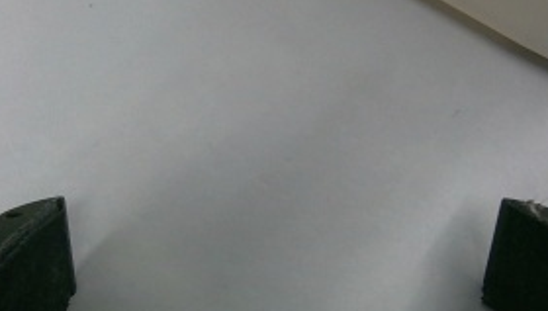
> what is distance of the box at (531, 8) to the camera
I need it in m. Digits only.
0.125
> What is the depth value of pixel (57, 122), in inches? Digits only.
4.5
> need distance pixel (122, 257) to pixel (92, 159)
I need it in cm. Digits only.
2.9
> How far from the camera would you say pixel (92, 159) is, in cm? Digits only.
11.0
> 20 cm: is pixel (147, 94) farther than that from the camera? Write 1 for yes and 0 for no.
0
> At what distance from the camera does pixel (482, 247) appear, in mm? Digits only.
107
